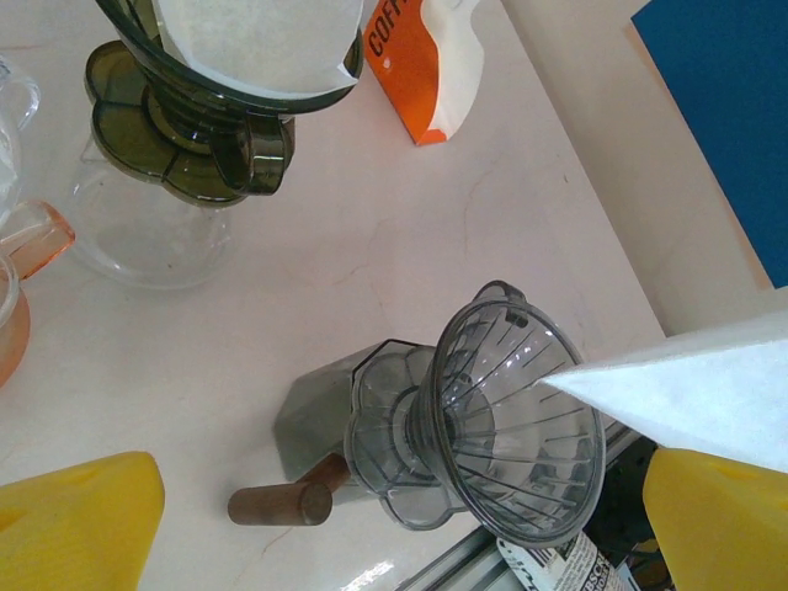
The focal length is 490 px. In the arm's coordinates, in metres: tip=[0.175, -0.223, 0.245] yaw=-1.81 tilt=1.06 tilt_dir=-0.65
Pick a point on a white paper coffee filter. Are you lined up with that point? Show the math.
White paper coffee filter: at (264, 48)
Spot straight below the gripper: (160, 520)
Offset right in the picture ≈ -0.033 m, ignoring height (the point only appears right of the landing spot because of the viewpoint)
Offset up in the picture ≈ 0.138 m
Picture right, in the arm's axes = (cos(yaw), sin(yaw)) = (cos(-1.81), sin(-1.81)) = (-0.237, -0.972)
Picture up, in the arm's axes = (-sin(yaw), cos(yaw)) = (0.972, -0.237)
Move = offset right × picture right + offset up × picture up = -0.033 × (-0.237, -0.972) + 0.138 × (0.972, -0.237) = (0.142, -0.001) m
Goal = tip + move = (0.175, -0.223) + (0.142, -0.001) = (0.317, -0.224) m
Length of the move = √(0.142² + (-0.001)²) = 0.142 m
Lined up (within 0.02 m)? 0.142 ≥ 0.02, so no
